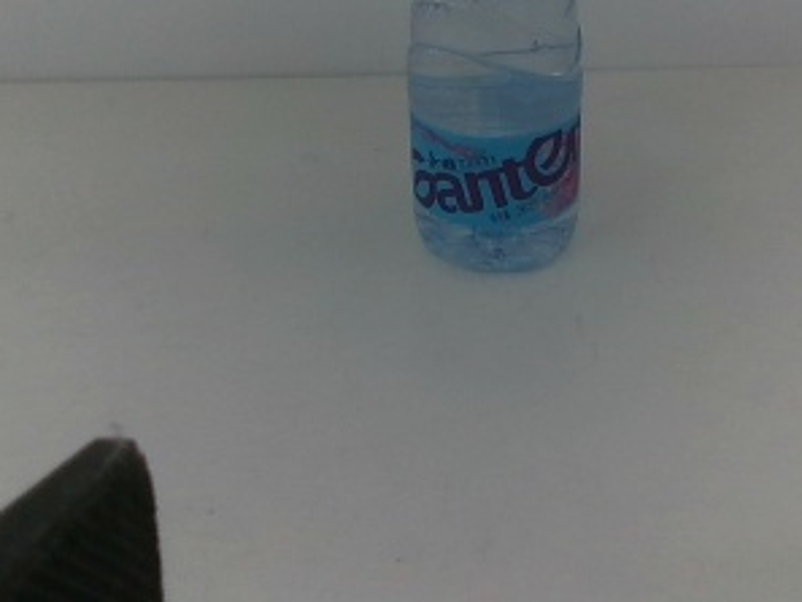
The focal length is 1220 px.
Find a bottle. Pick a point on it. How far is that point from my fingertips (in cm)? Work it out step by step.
Where the fingertips would meet: pixel (533, 528), depth ~ 11.9 cm
Bottle: pixel (498, 44), depth ~ 41.8 cm
Forward = object depth - fingertip depth = 41.8 - 11.9 = 29.9 cm
Right of the fingertips ~ 0.5 cm
Down from the fingertips ~ -8.6 cm
Distance = sqrt(forward**2 + right**2 + down**2) = sqrt(29.9**2 + 0.5**2 + (-8.6)**2) = 31.1 cm
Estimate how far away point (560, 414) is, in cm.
39.4
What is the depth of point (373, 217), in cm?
50.5
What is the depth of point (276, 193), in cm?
52.3
